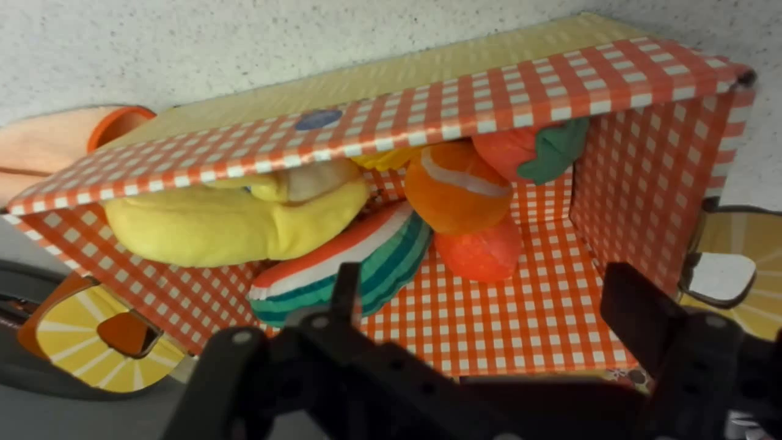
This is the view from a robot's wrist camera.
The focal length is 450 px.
[INFO] the orange-slice plush @ (x=460, y=194) real width (centimeters): 5.2
